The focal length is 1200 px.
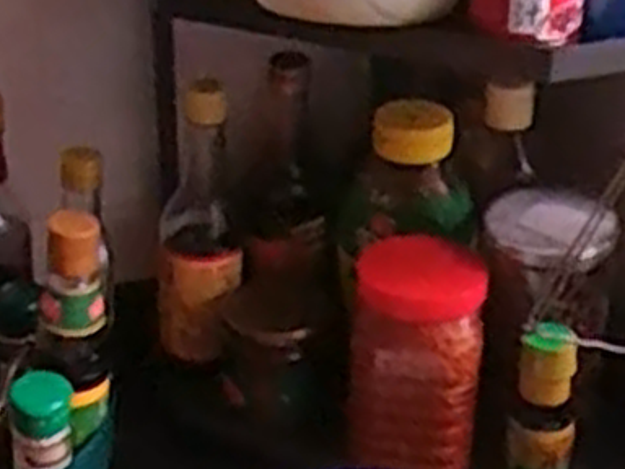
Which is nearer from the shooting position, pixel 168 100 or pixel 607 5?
pixel 607 5

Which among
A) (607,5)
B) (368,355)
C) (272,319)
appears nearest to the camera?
(607,5)

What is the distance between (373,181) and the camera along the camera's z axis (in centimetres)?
84.8

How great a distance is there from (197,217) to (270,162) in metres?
0.078

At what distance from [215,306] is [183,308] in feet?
0.083

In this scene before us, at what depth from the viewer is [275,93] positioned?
867 mm

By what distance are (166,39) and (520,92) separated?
250 mm

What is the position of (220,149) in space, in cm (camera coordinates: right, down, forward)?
(-6.8, -6.2, 87.4)

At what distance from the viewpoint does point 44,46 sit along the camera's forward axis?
117.0cm

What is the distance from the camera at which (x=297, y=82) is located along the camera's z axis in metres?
0.859

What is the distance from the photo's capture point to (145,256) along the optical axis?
1.008m

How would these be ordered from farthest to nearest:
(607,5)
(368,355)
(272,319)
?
(272,319) → (368,355) → (607,5)

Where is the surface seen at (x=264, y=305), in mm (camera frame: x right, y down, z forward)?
(-37, 54, 917)

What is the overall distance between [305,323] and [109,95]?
0.237m

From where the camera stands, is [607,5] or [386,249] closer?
[607,5]

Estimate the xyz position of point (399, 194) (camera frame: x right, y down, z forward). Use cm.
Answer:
(5.9, -2.8, 85.4)

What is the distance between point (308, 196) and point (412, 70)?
4.90 inches

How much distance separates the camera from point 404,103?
840 mm

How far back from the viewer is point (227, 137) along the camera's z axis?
866 millimetres

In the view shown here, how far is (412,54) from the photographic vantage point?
86.3 cm

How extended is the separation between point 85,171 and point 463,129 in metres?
0.276

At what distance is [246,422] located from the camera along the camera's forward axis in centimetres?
87.3
